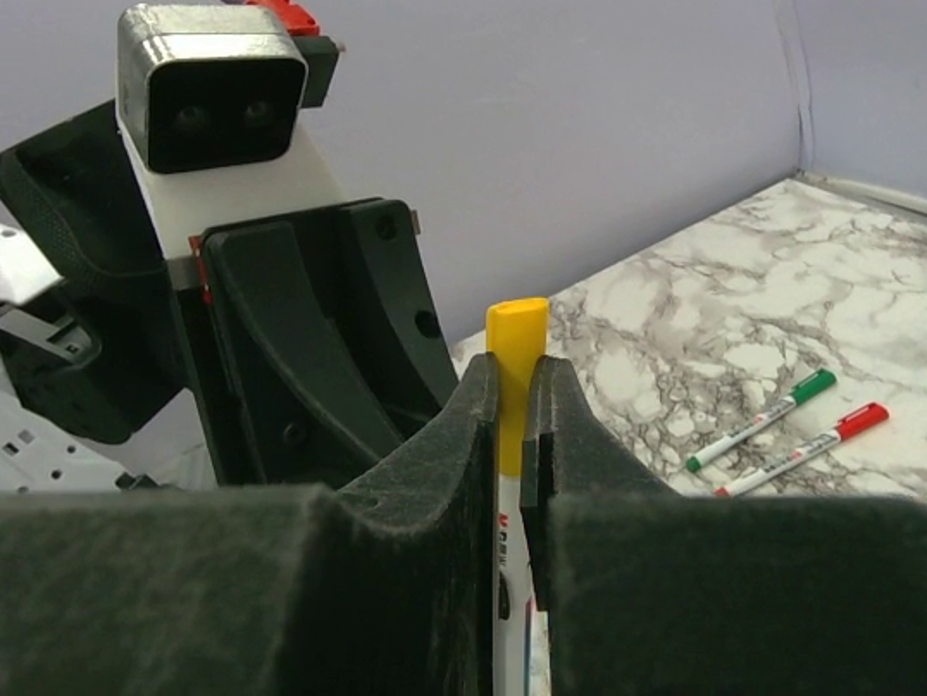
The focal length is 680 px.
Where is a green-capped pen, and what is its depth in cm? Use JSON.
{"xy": [817, 381], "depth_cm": 53.4}
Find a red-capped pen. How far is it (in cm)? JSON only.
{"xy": [874, 412], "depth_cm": 48.9}
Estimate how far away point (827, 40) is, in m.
0.76
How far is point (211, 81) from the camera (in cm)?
17.3
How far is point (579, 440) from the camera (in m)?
0.10
